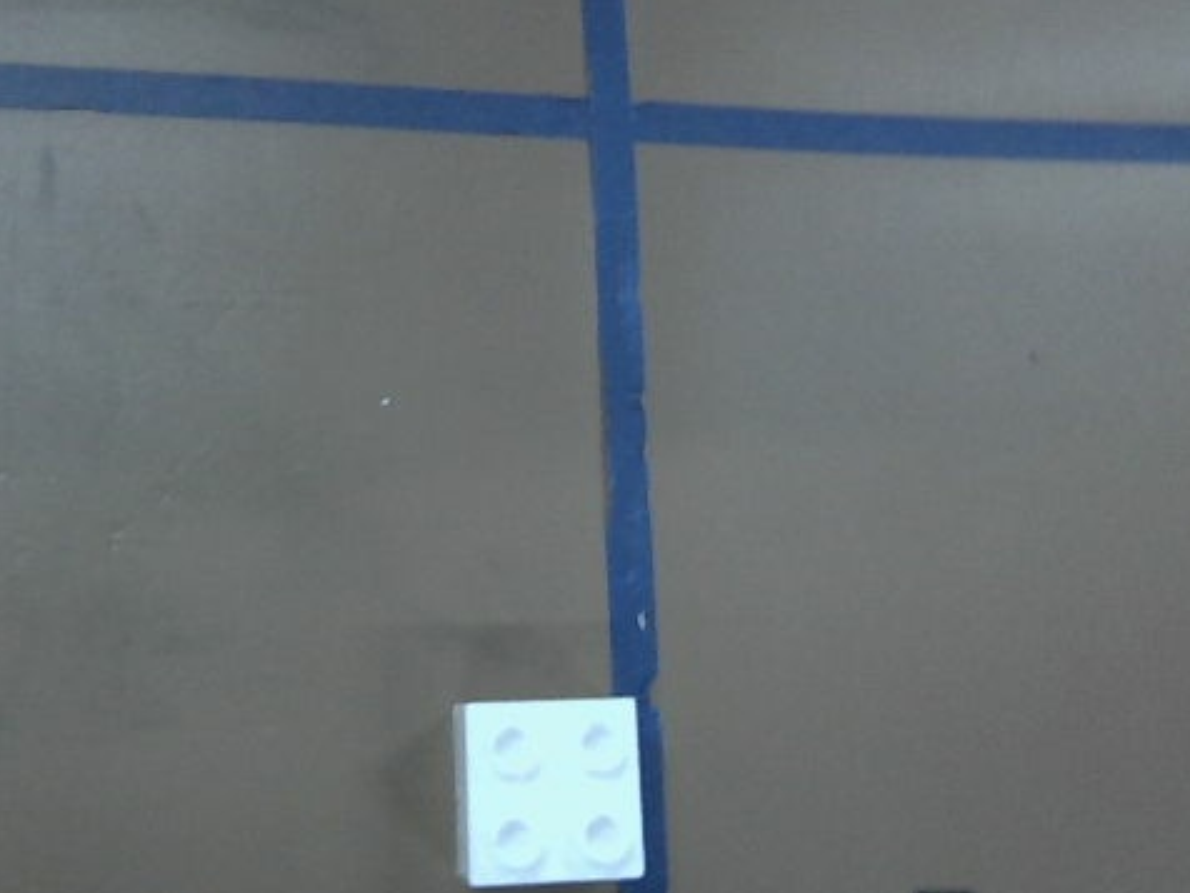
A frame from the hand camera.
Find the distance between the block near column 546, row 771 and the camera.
About 0.211 meters.

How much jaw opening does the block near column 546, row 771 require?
roughly 0.033 meters

